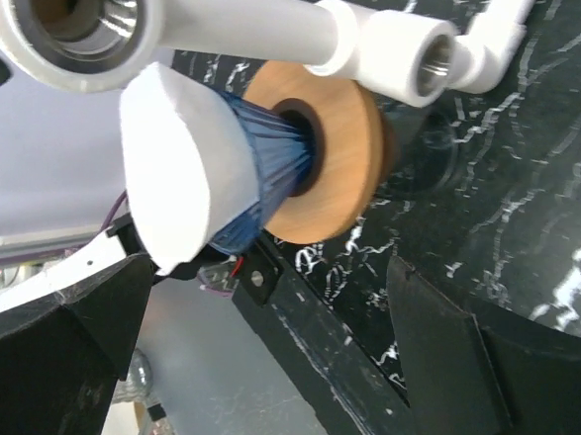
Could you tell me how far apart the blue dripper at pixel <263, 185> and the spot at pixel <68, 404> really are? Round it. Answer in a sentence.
The distance of the blue dripper at pixel <263, 185> from the spot at pixel <68, 404> is about 13 centimeters.

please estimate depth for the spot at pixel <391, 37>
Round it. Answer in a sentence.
The estimated depth of the spot at pixel <391, 37> from the camera is 19 centimeters.

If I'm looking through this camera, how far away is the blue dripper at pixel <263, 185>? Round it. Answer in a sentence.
In this image, the depth of the blue dripper at pixel <263, 185> is roughly 21 centimeters.

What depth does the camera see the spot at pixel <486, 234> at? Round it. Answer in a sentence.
Judging by eye, the spot at pixel <486, 234> is 33 centimeters from the camera.

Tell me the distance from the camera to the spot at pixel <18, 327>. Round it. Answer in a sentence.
The spot at pixel <18, 327> has a depth from the camera of 8 centimeters.

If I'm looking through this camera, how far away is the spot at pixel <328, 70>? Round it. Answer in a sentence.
Relative to the camera, the spot at pixel <328, 70> sits at a depth of 20 centimeters.

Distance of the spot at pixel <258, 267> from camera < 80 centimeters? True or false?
True

